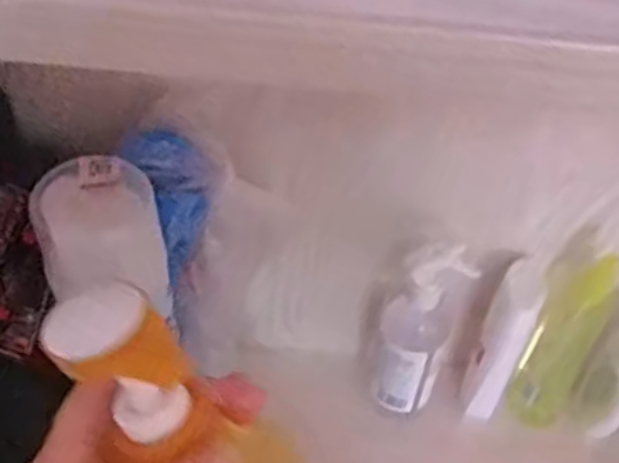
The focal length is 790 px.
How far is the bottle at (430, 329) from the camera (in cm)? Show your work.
Opposite edges: (449, 243), (381, 409)
Actual span ≈ 14.2 cm
Span in pixels = √((449 − 381)² + (409 − 243)²) = 179 px
Depth = focal length × actual span ÷ span in pixels = 790 × 14.2 ÷ 179 = 62.7 cm
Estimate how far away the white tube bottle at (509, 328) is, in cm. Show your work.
Opposite edges: (535, 256), (472, 419)
Actual span ≈ 14.3 cm
Span in pixels = √((535 − 472)² + (419 − 256)²) = 175 px
Depth = focal length × actual span ÷ span in pixels = 790 × 14.3 ÷ 175 = 64.6 cm
